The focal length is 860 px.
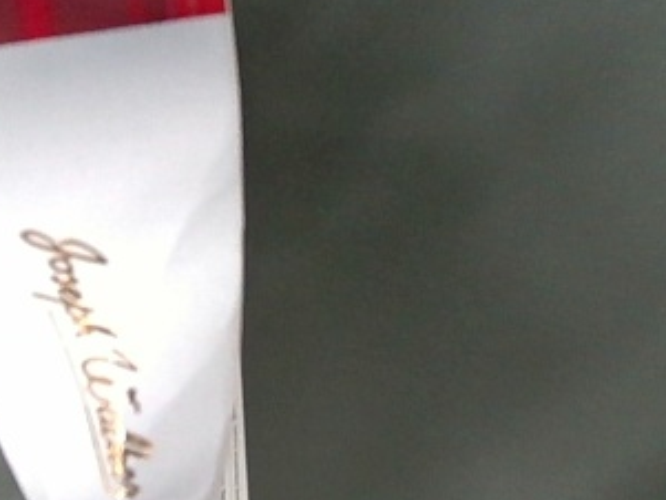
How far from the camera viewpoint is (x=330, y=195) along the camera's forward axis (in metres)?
0.237

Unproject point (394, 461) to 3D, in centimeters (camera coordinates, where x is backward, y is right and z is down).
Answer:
(-25.0, 1.7, 6.1)

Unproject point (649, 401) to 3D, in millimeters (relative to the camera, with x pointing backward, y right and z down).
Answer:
(-260, 91, 44)

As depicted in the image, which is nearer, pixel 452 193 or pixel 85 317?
pixel 85 317

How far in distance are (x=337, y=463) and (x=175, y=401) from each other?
14.5cm

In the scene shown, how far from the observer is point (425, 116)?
238mm

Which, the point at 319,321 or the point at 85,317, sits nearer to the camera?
the point at 85,317

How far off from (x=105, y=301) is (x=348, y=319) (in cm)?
14.1

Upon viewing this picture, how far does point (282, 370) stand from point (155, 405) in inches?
5.24

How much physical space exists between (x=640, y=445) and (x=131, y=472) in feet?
0.633

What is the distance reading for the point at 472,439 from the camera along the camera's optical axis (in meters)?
0.253

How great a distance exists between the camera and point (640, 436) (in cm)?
26.1

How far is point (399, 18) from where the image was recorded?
9.19 inches

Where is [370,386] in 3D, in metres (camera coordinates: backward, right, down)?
(-0.246, 0.010, 0.039)

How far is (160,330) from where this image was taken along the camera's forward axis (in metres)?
0.108

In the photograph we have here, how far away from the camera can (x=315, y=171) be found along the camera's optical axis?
23.5cm

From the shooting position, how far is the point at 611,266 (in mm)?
252

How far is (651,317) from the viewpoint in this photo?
25.6cm

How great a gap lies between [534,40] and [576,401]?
10.2 centimetres

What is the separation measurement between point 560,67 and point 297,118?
72 mm

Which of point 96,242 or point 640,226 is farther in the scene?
point 640,226
